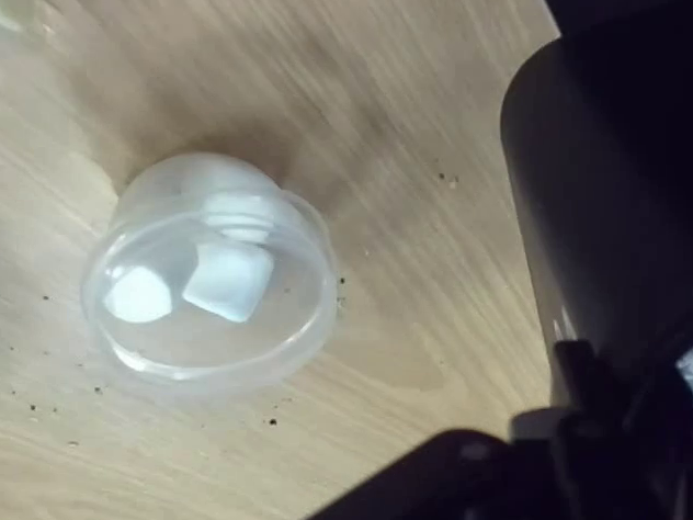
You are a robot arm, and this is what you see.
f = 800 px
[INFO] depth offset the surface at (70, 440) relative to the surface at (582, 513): 35.9 cm
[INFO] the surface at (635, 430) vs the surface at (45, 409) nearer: the surface at (635, 430)
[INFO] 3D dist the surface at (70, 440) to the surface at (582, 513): 40.4 cm
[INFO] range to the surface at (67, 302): 38.2 cm
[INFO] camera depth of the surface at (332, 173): 36.1 cm
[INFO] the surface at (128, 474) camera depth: 48.8 cm
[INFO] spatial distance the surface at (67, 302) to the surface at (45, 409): 8.0 cm
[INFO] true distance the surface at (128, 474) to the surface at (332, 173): 23.8 cm
